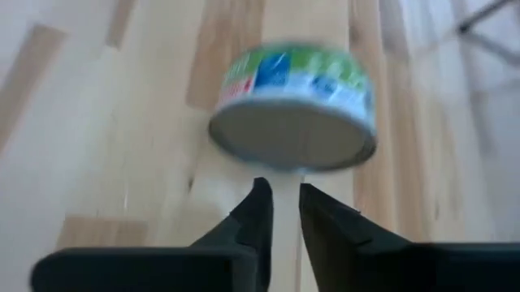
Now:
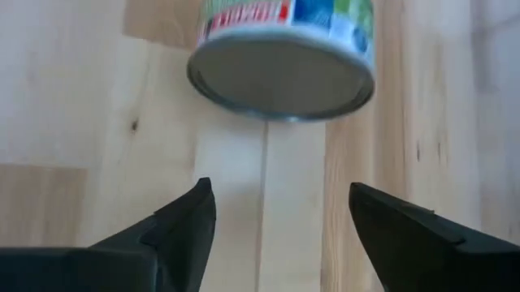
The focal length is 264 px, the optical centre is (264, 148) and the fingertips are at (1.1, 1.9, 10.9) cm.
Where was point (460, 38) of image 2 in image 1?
[459, 101]
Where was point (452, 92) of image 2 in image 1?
[460, 151]
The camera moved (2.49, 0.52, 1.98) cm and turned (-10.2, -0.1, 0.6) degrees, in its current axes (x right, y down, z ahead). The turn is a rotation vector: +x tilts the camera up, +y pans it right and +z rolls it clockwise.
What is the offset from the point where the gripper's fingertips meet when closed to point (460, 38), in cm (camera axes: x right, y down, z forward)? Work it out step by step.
In image 1: (459, 101)
Lens distortion: small, but the point shifts too little to triangulate reliably
Depth ≈ 25.8 cm
Right of the camera ≈ 19.4 cm
Down from the camera ≈ -11.0 cm
From the fingertips = (right, down, depth) - fingertips = (19.4, -11.0, 25.8) - (1.1, 1.9, 10.9) = (18.3, -12.9, 14.9) cm
Between the fingers? no
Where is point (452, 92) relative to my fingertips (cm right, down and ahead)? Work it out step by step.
In image 1: (460, 151)
Lens distortion: small
Without the rotation = (460, 151) rotated by (10.2, 0.1, -0.6) degrees = (463, 101)
Parallax in x = 463 - 452 = 11 px
Pixels from centre = 463 - 264 = 199 px
Depth = (focal length * move right - pixels from centre * move ahead) / parallax = (264 * 2.49 - 199 * 1.98) / 11 = (657.36 - 394.02) / 11 = 263.34 / 11 = 23.9 cm
Right of the camera ≈ 17.3 cm
Down from the camera ≈ -5.2 cm
From the fingertips = (right, down, depth) - fingertips = (17.3, -5.2, 23.9) - (1.1, 1.9, 10.9) = (16.2, -7.1, 13.0) cm
Between the fingers? no
